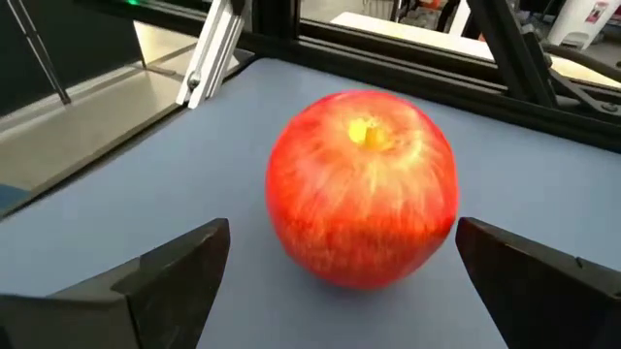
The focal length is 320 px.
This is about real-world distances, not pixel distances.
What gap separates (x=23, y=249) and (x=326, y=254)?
12.7 centimetres

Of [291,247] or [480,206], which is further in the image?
[480,206]

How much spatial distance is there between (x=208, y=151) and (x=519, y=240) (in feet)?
0.510

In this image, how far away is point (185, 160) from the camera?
0.175 m

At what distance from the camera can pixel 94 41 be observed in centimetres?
172.5

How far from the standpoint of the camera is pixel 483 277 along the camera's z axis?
0.299 ft

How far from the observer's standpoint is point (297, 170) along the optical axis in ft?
0.325

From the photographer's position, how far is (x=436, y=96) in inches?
9.34

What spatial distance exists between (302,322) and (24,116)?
79.61 inches

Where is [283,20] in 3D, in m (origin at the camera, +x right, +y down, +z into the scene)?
(-0.023, -0.130, 0.264)

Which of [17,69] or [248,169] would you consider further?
[17,69]

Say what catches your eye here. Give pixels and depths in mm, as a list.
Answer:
- apple [360,184]: 91 mm

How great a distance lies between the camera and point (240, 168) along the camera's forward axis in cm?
17.4

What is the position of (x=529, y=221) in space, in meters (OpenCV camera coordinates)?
(0.111, 0.024, 0.158)

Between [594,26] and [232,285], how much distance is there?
3.587 metres

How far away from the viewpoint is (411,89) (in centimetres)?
24.3

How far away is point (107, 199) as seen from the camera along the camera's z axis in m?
0.150

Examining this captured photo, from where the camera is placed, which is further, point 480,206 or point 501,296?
point 480,206
